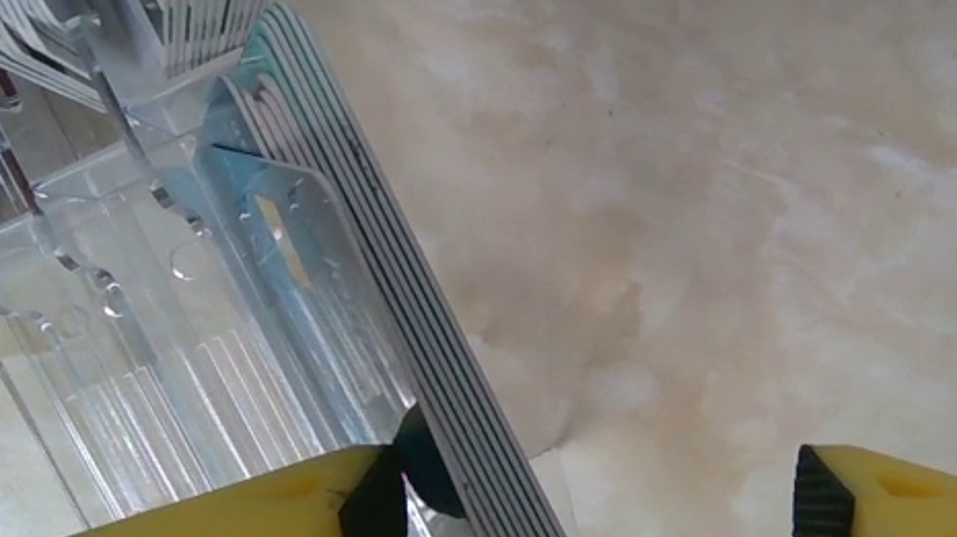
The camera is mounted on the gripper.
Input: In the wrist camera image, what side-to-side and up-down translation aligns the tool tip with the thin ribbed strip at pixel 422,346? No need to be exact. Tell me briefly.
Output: 20mm left and 18mm up.
